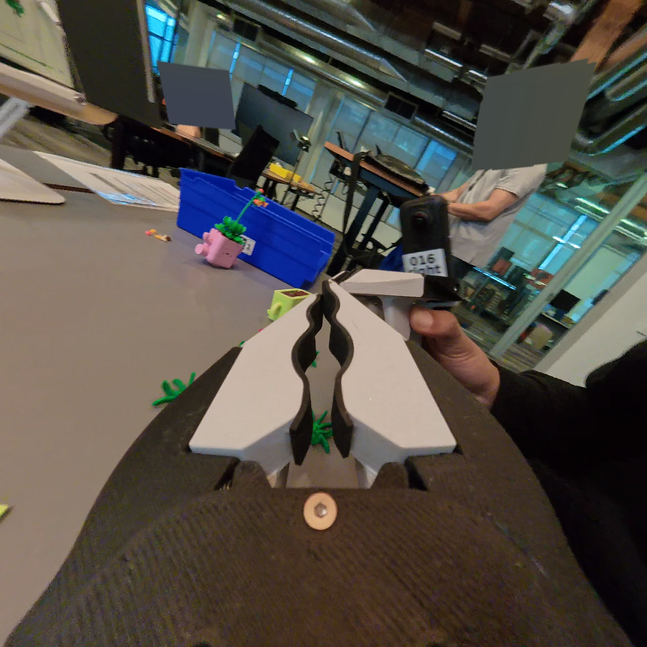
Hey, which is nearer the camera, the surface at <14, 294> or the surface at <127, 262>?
the surface at <14, 294>
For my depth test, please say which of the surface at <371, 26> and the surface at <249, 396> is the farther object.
the surface at <371, 26>
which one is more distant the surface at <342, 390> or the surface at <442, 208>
the surface at <442, 208>
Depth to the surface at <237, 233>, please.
45.3 centimeters
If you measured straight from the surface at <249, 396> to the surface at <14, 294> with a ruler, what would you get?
28.7 centimeters
